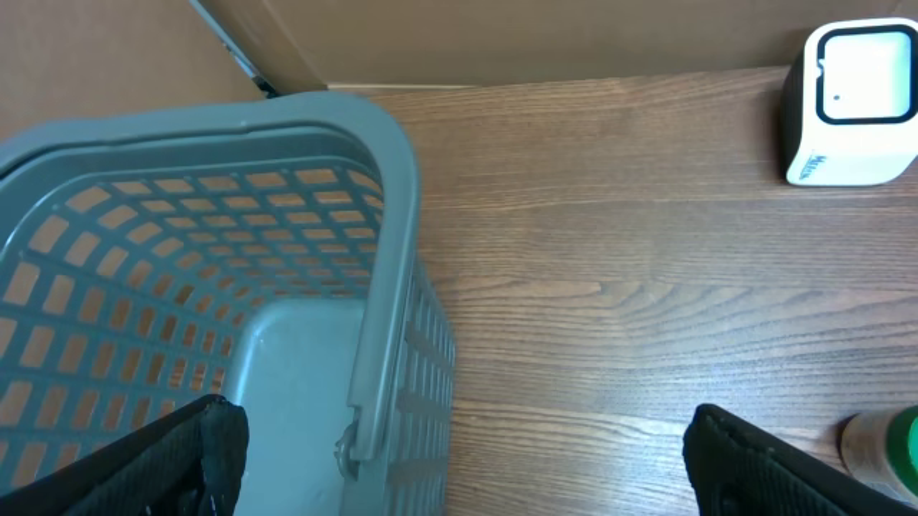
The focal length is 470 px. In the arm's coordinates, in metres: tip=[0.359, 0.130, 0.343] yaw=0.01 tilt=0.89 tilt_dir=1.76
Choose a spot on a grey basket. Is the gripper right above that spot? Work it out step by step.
Grey basket: pixel (211, 271)
Spot straight below the gripper: (543, 457)
Offset right in the image: about -0.280 m
Offset up in the image: about 0.152 m
Image right, in the arm's axes = (cos(yaw), sin(yaw)) = (cos(0.01), sin(0.01)) = (1.000, 0.010)
Image up, in the arm's axes = (-sin(yaw), cos(yaw)) = (-0.010, 1.000)
Move = offset right * image right + offset up * image up = -0.280 * (1.000, 0.010) + 0.152 * (-0.010, 1.000) = (-0.282, 0.149) m
Target = tip + move = (0.359, 0.130) + (-0.282, 0.149) = (0.077, 0.279) m
Distance to move = sqrt((-0.282)^2 + 0.149^2) = 0.319 m
Lined up (within 0.02 m)? 0.319 >= 0.02, so no
